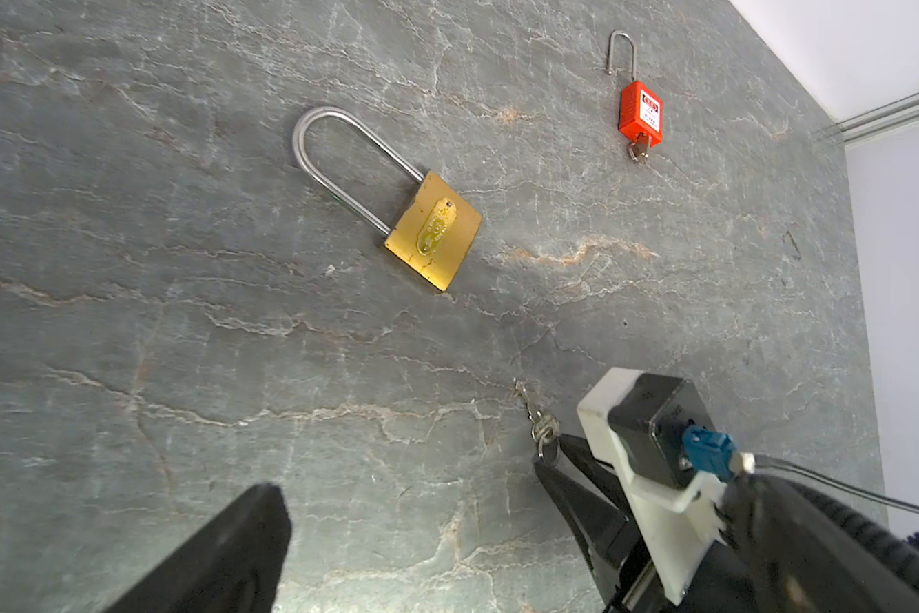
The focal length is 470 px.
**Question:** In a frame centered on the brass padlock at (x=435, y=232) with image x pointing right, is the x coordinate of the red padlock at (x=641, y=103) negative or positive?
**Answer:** Positive.

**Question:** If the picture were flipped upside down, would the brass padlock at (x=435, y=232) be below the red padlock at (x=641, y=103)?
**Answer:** No.

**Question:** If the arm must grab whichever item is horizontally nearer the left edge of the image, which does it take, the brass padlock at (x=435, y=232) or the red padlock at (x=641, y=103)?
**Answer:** The brass padlock.

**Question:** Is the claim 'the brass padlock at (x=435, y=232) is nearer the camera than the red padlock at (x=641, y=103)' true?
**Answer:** Yes.

